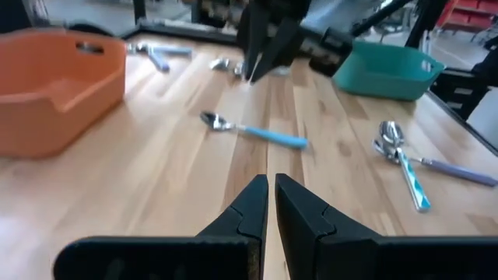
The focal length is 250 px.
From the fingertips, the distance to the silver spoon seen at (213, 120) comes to two hundred sixty-four millimetres.
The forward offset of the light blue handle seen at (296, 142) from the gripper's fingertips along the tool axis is two hundred twenty-one millimetres.
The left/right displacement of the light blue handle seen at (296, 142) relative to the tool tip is fifty-one millimetres to the right.
